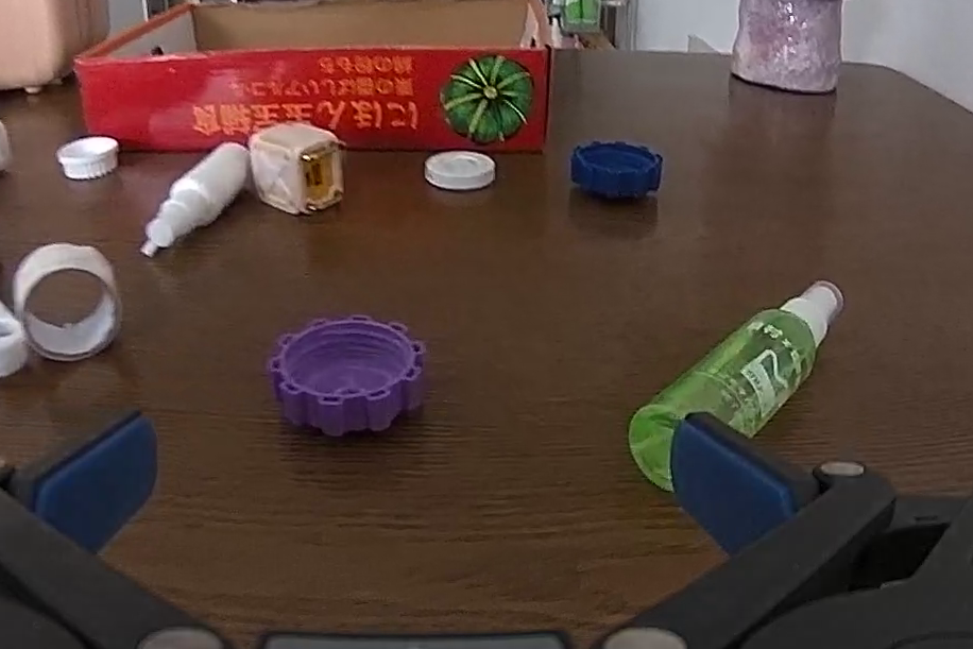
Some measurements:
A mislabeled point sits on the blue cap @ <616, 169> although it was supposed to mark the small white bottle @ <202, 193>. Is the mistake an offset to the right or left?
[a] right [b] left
[a]
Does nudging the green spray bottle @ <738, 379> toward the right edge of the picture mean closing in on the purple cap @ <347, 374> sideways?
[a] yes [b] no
[b]
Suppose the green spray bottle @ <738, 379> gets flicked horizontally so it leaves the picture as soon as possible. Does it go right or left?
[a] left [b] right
[b]
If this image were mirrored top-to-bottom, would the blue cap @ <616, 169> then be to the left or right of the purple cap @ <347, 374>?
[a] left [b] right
[b]
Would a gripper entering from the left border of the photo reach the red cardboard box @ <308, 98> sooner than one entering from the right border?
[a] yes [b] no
[a]
